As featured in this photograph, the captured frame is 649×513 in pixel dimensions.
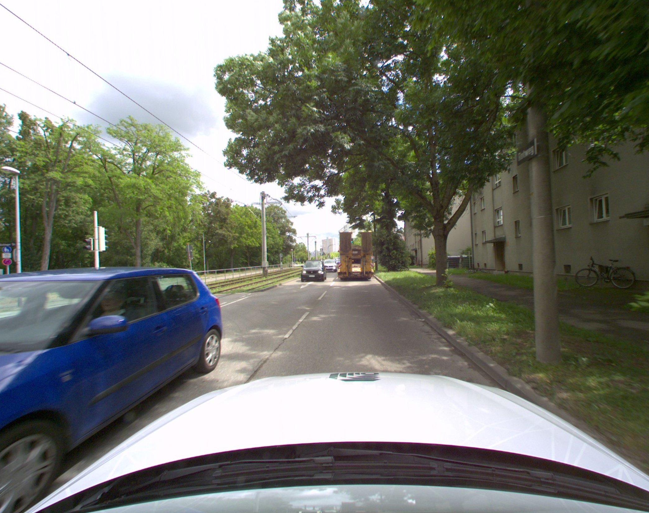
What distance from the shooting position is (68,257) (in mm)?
47311

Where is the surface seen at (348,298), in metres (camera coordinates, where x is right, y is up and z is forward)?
(0.98, -1.64, 11.94)

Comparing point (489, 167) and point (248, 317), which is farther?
point (248, 317)

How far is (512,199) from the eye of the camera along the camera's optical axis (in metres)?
18.3

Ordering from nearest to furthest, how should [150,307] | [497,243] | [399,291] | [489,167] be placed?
[150,307], [489,167], [399,291], [497,243]

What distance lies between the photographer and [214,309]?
452cm

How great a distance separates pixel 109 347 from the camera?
2663 millimetres

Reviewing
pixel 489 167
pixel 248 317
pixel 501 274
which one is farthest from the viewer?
pixel 501 274

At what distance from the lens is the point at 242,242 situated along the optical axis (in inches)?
2121

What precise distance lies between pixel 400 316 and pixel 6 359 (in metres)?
7.19

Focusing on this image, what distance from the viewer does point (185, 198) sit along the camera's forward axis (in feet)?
107

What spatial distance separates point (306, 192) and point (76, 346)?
12446 mm

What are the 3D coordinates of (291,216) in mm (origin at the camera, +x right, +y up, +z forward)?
(-3053, 3852, 29821)

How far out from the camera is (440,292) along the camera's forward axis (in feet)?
34.2

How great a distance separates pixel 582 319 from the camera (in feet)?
19.0

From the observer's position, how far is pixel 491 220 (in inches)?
874

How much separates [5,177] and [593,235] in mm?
46310

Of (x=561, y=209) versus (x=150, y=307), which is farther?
(x=561, y=209)

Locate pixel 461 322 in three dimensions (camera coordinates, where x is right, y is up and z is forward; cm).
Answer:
(261, -124, 554)

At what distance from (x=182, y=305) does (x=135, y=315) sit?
914 mm

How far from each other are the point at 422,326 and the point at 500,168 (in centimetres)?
356

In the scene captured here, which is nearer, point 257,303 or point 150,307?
point 150,307

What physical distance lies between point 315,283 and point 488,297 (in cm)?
1251
